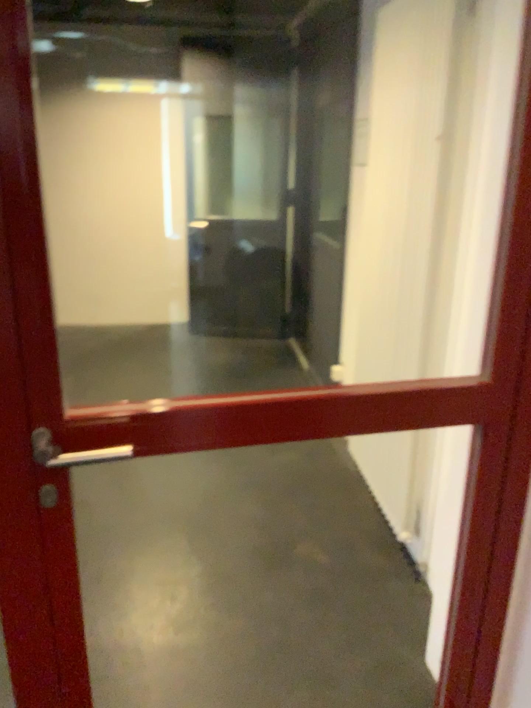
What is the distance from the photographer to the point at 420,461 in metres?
2.26

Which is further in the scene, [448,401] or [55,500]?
[448,401]

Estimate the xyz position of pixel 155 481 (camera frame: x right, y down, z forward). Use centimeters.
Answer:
(-55, 68, 299)

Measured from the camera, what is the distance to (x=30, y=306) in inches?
39.4

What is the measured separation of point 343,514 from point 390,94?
1.78 metres

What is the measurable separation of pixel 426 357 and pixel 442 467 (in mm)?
393

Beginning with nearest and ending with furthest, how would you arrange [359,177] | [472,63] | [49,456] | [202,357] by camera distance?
1. [49,456]
2. [472,63]
3. [359,177]
4. [202,357]

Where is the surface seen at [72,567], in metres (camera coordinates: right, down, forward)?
(-0.38, 0.44, 1.18)

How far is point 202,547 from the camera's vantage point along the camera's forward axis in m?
2.47

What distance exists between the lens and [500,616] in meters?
1.41

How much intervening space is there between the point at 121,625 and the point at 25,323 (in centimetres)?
145

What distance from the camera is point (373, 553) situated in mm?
2459

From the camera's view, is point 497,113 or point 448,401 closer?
point 448,401

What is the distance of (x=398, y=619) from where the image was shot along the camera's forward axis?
6.91 feet

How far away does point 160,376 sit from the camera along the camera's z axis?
172 inches

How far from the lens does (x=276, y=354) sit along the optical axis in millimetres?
4867

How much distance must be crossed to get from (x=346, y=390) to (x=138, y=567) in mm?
1549

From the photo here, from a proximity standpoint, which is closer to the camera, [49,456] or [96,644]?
[49,456]

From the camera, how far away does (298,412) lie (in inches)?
45.8

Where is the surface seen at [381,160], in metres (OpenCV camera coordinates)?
(0.45, -0.71, 2.27)

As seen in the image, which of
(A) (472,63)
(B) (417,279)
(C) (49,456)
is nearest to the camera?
(C) (49,456)

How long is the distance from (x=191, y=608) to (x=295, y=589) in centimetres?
40

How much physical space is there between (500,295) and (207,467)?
2217 mm
